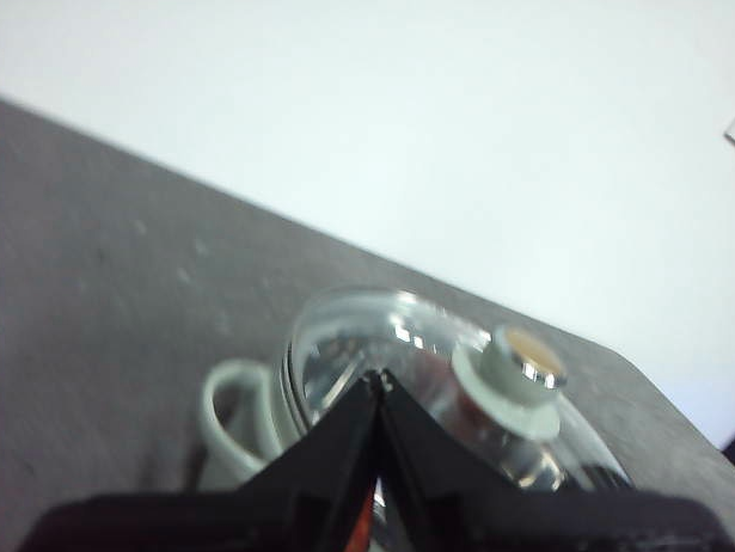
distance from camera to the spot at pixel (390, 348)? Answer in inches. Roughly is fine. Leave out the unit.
16
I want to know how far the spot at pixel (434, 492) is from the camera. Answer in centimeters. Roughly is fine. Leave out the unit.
8
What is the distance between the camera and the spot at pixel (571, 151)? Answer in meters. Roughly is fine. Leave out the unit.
0.93
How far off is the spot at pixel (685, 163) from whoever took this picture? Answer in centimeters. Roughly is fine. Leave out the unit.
99
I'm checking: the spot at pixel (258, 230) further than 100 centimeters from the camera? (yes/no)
No
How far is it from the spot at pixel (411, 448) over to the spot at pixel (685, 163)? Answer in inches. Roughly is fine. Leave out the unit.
43
